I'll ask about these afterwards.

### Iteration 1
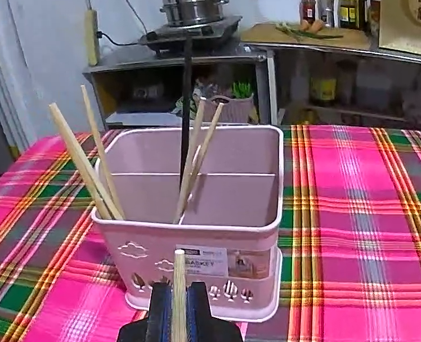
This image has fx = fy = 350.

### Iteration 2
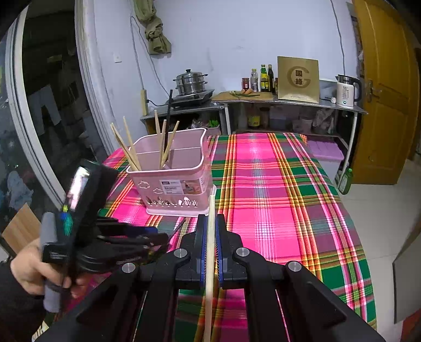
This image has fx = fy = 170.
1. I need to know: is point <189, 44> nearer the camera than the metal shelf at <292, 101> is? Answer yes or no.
No.
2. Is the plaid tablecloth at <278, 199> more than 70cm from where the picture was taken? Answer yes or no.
No.
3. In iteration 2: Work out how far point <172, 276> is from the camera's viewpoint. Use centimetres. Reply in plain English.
The camera is separated from point <172, 276> by 6.1cm.
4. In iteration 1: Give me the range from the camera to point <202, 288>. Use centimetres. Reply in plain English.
From where the picture was taken, point <202, 288> is about 11.2cm away.
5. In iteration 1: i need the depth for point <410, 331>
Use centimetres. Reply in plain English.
Measured from the camera, point <410, 331> is 24.5cm away.
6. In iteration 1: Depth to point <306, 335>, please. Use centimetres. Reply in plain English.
The camera sees point <306, 335> at a depth of 26.2cm.
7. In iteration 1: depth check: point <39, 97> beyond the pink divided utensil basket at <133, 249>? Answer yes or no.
Yes.
